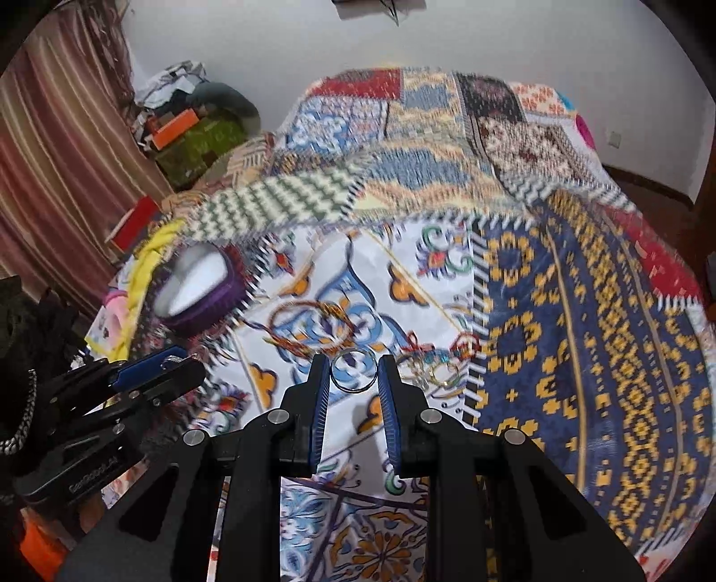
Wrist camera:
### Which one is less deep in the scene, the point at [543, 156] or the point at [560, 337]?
The point at [560, 337]

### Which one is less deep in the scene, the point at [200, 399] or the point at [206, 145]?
The point at [200, 399]

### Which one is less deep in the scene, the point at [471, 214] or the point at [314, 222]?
The point at [471, 214]

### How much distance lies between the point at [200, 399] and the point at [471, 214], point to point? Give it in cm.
26.6 cm

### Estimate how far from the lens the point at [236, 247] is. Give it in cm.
29.4 cm

